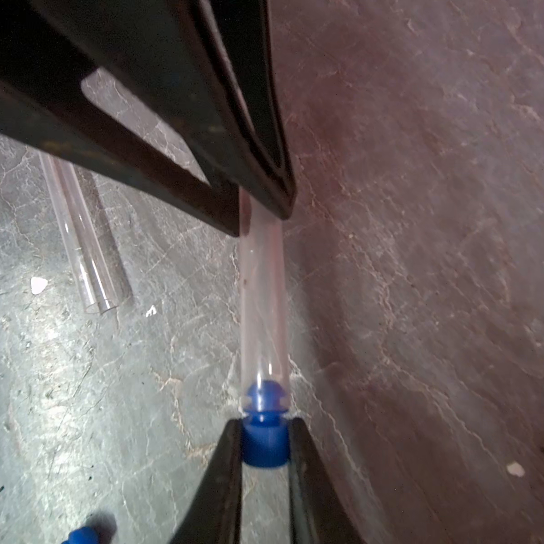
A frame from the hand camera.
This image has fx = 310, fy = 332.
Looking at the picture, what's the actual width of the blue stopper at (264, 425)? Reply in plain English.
The blue stopper at (264, 425) is approximately 1.3 cm in width.

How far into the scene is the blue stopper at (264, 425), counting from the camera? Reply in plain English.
The camera's distance to the blue stopper at (264, 425) comes out to 8.9 cm.

